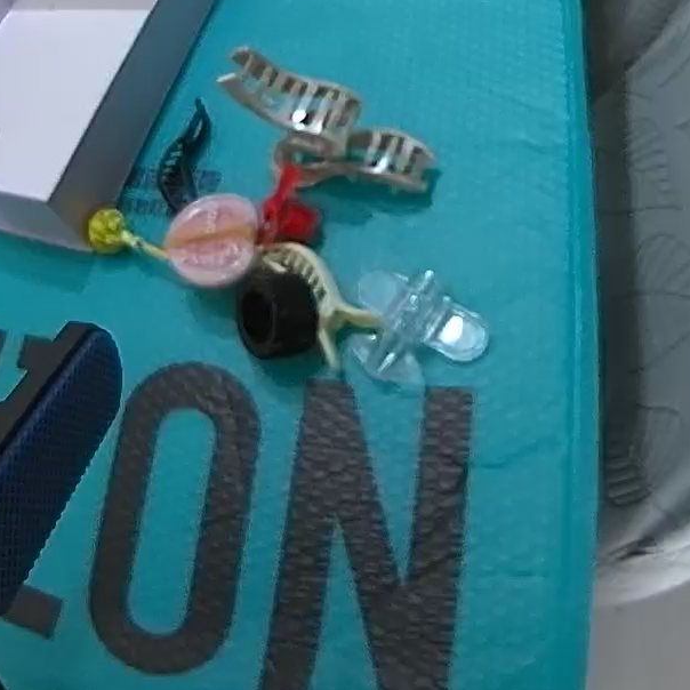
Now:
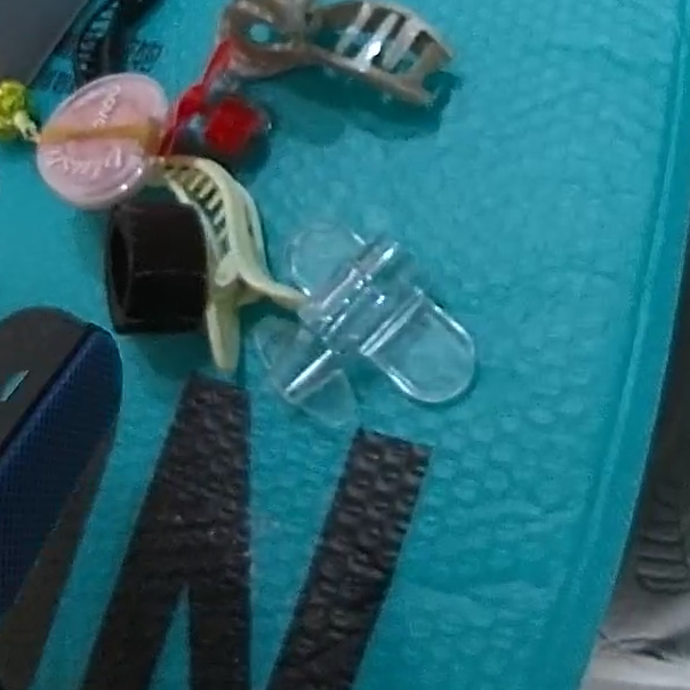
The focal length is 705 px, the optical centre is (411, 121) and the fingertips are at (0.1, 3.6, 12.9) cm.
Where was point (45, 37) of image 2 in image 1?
[116, 173]
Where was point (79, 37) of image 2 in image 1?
[156, 171]
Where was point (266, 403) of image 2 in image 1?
[363, 386]
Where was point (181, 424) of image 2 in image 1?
[308, 413]
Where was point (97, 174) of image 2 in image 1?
[222, 262]
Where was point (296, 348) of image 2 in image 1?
[377, 348]
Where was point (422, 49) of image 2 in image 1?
[416, 157]
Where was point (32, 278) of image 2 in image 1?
[159, 344]
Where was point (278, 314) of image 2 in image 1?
[357, 331]
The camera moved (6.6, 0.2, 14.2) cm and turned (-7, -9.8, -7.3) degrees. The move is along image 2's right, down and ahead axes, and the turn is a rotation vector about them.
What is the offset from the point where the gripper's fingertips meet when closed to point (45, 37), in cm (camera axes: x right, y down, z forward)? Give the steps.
Same point in image 1: (116, 173)
Lens distortion: too large to triangulate
Depth by eye ≈ 30.6 cm
Right of the camera ≈ -17.7 cm
Down from the camera ≈ -4.1 cm
From the fingertips = (right, down, depth) - fingertips = (-17.7, -4.1, 30.6) - (0.1, 3.6, 12.9) = (-17.8, -7.7, 17.7) cm
Between the fingers? no
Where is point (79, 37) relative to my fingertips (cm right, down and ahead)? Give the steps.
Same point in image 1: (156, 171)
Lens distortion: noticeable, but triangulation still works here
With the camera's turn undone = (156, 171) rotated by (7, 9.8, 7.3) degrees = (287, 61)
Parallax in x = 287 - 79 = 208 px
Pixels from centre = 287 - 411 = -124 px
Depth = (focal length * move right - pixels from centre * move ahead) / parallax = (705 * 6.6 - (-124) * 14.2) / 208 = (4653 - (-1760.8)) / 208 = 6413.8 / 208 = 30.8 cm
Right of the camera ≈ -15.8 cm
Down from the camera ≈ -4.0 cm
From the fingertips = (right, down, depth) - fingertips = (-15.8, -4.0, 30.8) - (0.1, 3.6, 12.9) = (-15.9, -7.6, 17.9) cm
Between the fingers? no
